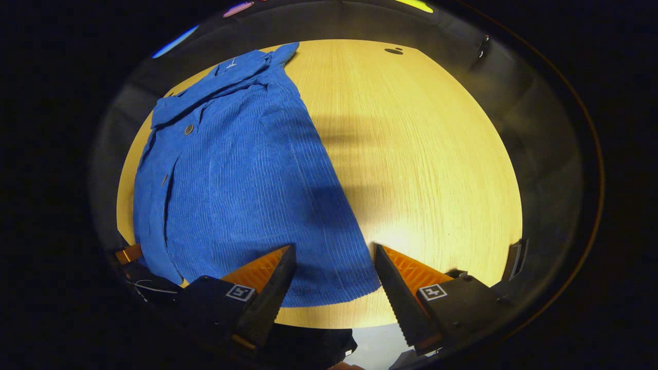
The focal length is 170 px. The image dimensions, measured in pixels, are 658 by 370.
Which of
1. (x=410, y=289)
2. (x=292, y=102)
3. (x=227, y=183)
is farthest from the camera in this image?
(x=292, y=102)

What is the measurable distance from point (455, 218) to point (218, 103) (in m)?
0.381

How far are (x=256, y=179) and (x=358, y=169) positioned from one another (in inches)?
3.96

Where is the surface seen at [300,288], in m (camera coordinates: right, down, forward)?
(-0.027, 0.103, 0.124)

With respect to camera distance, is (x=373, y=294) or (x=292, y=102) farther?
(x=292, y=102)

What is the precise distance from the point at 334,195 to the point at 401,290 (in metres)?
0.106

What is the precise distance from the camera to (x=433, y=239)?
5.25 inches

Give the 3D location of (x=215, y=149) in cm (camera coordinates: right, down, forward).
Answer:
(-14.0, -5.4, 15.8)

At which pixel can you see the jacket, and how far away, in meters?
(241, 180), 0.150 meters

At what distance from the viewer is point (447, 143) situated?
0.164m

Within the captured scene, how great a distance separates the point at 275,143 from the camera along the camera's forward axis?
0.160m

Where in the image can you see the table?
(421,153)

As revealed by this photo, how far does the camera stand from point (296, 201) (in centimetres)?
14.4

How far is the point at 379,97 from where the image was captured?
193 millimetres

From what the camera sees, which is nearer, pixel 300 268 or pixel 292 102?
pixel 300 268

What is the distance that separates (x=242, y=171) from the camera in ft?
0.501

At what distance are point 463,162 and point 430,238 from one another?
0.120m

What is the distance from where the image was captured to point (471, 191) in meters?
0.144

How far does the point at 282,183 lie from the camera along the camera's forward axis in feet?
0.488
